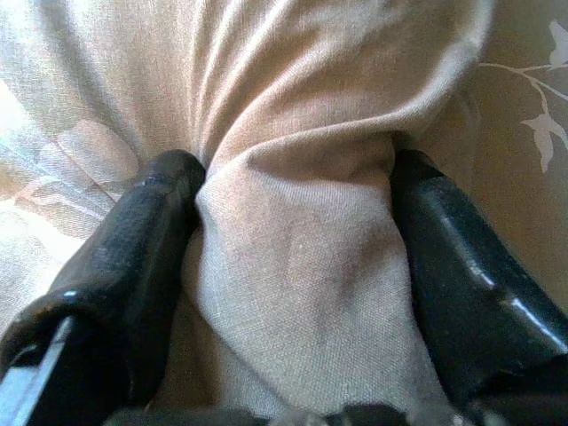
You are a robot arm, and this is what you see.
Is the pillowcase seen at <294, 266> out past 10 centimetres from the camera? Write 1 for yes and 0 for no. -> 0
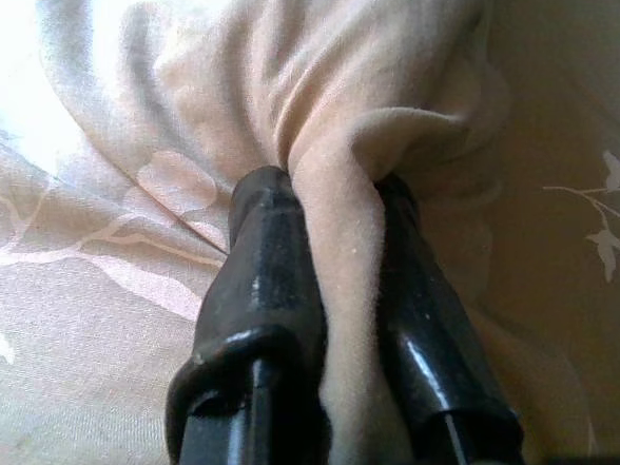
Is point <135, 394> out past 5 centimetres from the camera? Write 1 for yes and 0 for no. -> 1
